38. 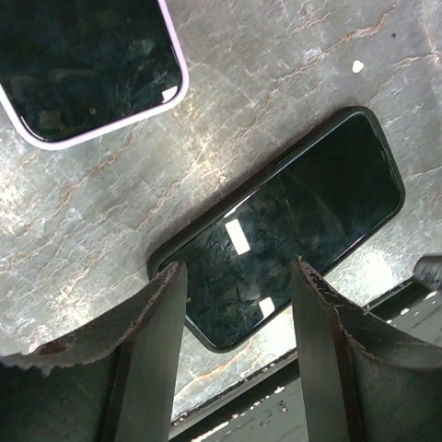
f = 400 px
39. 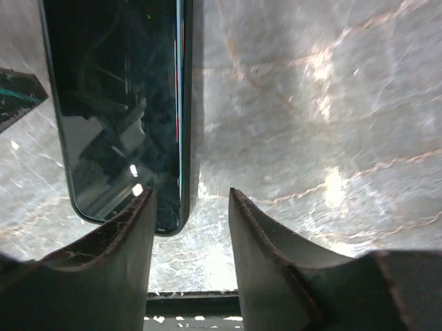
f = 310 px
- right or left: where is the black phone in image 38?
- Right.
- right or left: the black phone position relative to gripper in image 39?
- Left.
